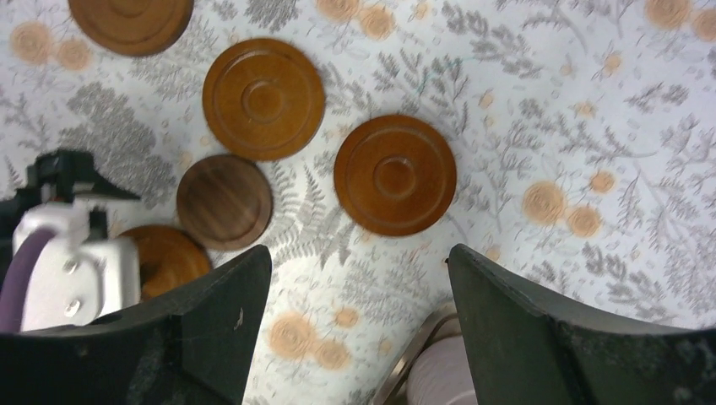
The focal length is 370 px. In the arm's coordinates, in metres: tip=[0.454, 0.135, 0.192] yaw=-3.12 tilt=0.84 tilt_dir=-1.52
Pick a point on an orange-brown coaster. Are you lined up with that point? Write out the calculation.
Orange-brown coaster: pixel (396, 172)
Where the gripper would land if lowered vertically: (367, 220)
Error right in the image ≈ 0.026 m
Error up in the image ≈ 0.043 m
Image right, in the arm's axes = (cos(yaw), sin(yaw)) = (cos(-3.12), sin(-3.12)) = (-1.000, -0.022)
Image up, in the arm's axes = (-sin(yaw), cos(yaw)) = (0.022, -1.000)
Move = error right * image right + error up * image up = 0.026 * (-1.000, -0.022) + 0.043 * (0.022, -1.000) = (-0.025, -0.044) m
New position = tip + move = (0.454, 0.135) + (-0.025, -0.044) = (0.429, 0.091) m
Distance to move = sqrt((-0.025)^2 + (-0.044)^2) = 0.051 m
Lined up (within 0.02 m)? 0.051 >= 0.02, so no
